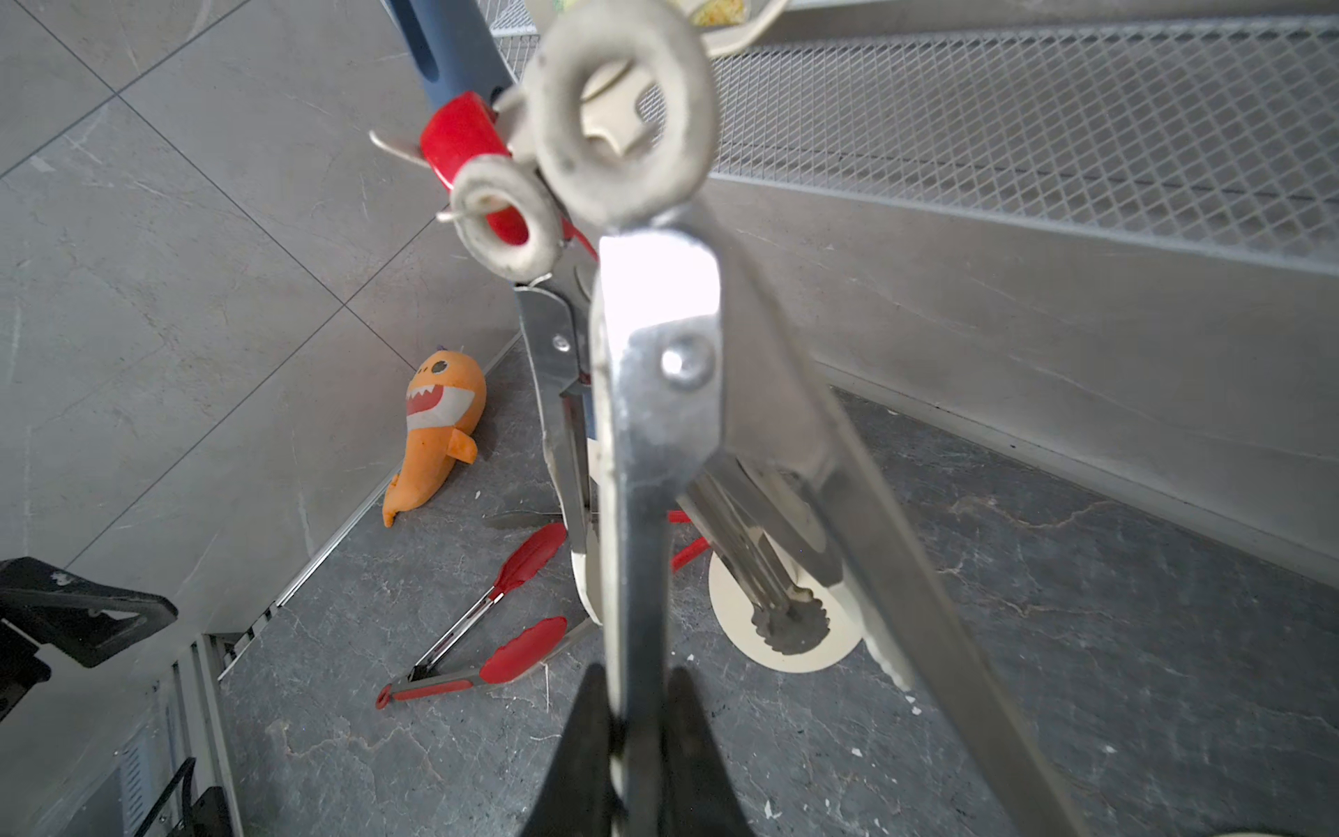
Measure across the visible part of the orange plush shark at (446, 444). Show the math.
Actual size ≈ 8.4 cm
Endpoints: (408, 436), (476, 451)
Apparent size = √((476 − 408)² + (451 − 436)²) = 70 px
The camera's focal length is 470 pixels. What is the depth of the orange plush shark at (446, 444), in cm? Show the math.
Distance from the camera = focal length × actual size ÷ apparent size = 470 × 8.4 ÷ 70 = 56.4 cm
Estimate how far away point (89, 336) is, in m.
0.473
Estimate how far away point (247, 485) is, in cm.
62.1
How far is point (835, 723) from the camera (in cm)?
35.4
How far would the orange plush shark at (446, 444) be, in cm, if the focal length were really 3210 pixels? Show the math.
Distance from the camera = focal length × actual size ÷ apparent size = 3210 × 8.4 ÷ 70 = 385.2 cm
